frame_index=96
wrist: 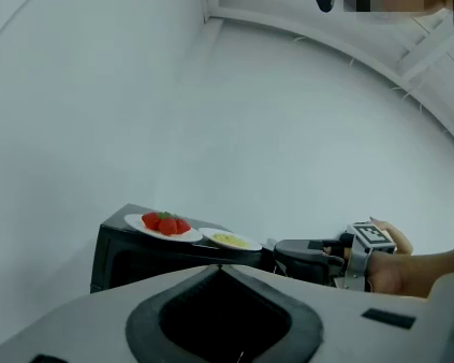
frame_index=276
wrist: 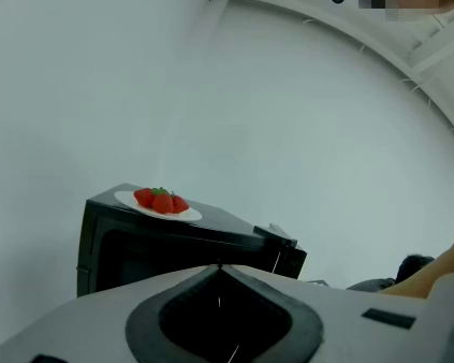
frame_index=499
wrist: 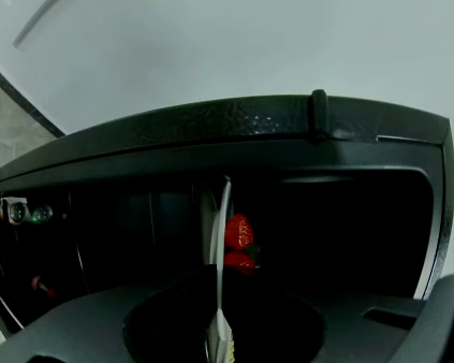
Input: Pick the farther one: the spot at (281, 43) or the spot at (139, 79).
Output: the spot at (139, 79)
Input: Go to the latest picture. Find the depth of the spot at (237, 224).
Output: 14 cm
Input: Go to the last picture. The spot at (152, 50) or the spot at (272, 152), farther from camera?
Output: the spot at (152, 50)
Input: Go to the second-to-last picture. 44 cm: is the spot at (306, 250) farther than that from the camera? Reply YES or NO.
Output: YES
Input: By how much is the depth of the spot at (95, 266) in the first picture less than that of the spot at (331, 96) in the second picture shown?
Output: 82 cm
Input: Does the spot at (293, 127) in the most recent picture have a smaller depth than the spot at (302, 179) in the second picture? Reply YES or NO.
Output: YES
